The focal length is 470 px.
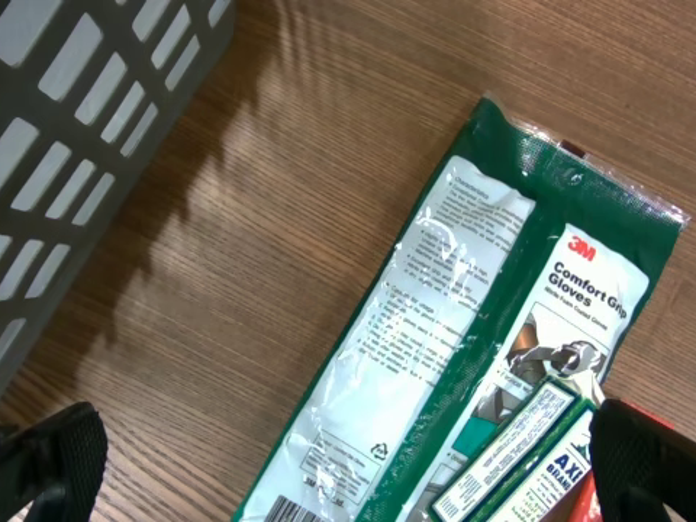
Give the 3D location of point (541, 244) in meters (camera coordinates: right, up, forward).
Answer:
(0.101, 0.009, 0.243)

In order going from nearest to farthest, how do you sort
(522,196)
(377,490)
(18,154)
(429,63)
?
(18,154) → (377,490) → (522,196) → (429,63)

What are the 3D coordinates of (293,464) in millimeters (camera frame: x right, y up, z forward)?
(-26, -99, 229)

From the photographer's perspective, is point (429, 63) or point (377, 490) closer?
point (377, 490)

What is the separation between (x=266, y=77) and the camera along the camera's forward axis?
0.268m

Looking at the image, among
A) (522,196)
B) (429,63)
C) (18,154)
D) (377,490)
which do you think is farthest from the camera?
(429,63)

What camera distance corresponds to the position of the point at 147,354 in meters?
0.250

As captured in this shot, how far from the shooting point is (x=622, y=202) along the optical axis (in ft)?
0.856

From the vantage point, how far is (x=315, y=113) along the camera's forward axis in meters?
0.266

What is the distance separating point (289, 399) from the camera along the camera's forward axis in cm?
25.0

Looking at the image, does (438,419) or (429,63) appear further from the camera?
(429,63)

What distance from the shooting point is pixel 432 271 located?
0.792 feet

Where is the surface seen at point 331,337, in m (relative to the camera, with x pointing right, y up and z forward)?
(-0.009, -0.041, 0.253)

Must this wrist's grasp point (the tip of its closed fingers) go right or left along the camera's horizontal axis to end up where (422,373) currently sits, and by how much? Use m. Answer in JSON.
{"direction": "right", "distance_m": 0.037}

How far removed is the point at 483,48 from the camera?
27.3 centimetres

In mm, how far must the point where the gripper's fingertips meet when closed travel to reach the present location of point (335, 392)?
142

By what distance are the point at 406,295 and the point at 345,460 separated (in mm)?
86

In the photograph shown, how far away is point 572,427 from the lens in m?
0.212

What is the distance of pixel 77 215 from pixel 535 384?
8.84 inches

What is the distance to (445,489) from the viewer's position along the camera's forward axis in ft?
0.723

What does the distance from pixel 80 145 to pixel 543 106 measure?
0.237 metres

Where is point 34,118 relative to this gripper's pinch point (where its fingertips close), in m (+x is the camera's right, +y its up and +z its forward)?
(-0.093, 0.076, 0.045)

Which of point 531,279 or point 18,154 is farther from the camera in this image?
point 531,279

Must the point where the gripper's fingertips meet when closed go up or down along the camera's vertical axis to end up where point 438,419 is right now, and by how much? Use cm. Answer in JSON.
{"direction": "down", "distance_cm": 4.4}

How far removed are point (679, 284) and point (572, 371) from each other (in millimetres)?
87

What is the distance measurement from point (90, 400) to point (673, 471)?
0.261m

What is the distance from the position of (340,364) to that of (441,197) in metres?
0.101
